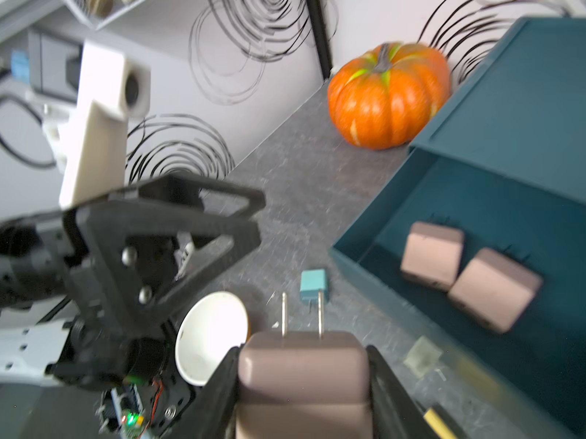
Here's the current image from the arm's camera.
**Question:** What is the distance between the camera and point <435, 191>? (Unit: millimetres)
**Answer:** Around 252 millimetres.

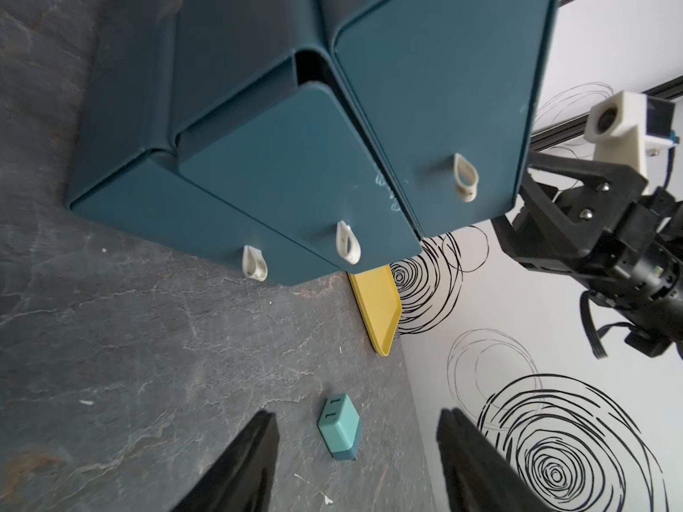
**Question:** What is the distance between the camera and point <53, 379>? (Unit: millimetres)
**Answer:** Around 130 millimetres.

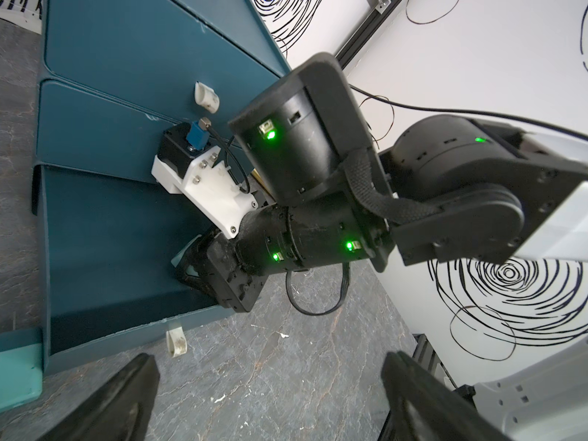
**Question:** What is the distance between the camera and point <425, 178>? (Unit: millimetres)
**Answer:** Around 135 millimetres.

